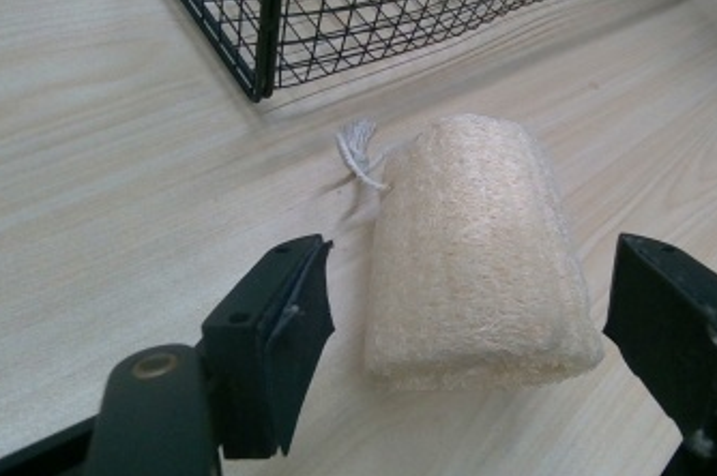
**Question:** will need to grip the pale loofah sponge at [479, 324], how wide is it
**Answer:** 5.8 centimeters

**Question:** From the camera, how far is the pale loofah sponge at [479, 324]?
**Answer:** 11.0 centimeters

